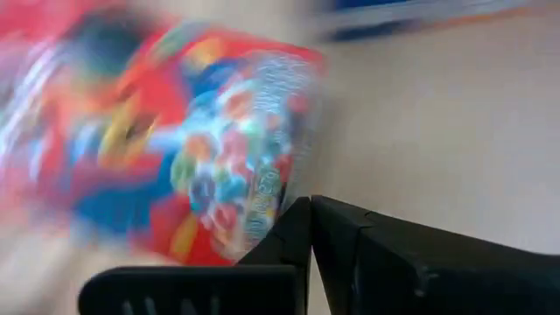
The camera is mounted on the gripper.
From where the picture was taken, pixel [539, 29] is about 14.2 centimeters away.
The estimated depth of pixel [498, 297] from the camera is 3.6 centimeters.
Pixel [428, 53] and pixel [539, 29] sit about 5.7 centimeters from each other.
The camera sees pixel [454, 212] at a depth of 13.4 centimeters.
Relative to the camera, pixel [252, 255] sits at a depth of 6.2 centimeters.
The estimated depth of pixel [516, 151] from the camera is 13.6 centimeters.
